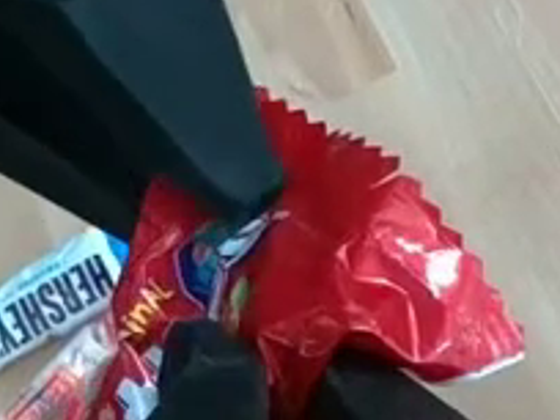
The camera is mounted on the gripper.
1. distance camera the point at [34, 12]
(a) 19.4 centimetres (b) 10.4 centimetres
(b)
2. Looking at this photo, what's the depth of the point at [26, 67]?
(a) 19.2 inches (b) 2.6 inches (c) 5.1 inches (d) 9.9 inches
(c)
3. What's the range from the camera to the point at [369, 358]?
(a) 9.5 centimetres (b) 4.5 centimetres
(a)
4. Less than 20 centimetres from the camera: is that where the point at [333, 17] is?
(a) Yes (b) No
(b)
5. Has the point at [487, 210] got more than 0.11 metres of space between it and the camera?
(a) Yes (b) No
(a)
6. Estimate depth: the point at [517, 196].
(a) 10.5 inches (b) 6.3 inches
(a)
